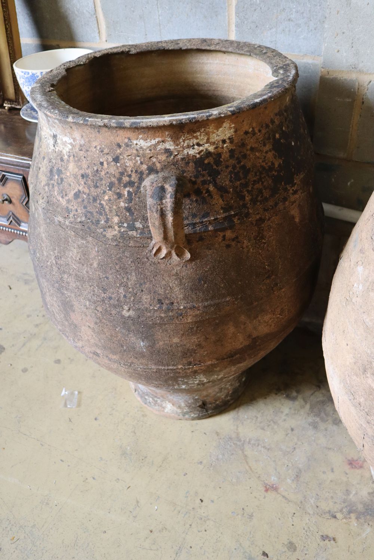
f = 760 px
closer one (the jar handle at column 166, row 216, the narrow foot of jar at column 192, row 398): The jar handle.
range the narrow foot of jar at column 192, row 398 to the jar rim at column 239, row 106: 0.8 meters.
true length of the jar rim at column 239, row 106: 0.6 meters.
estimated depth of the jar rim at column 239, row 106: 1.5 meters.
larger in reality the narrow foot of jar at column 192, row 398 or the jar handle at column 166, row 216: The narrow foot of jar.
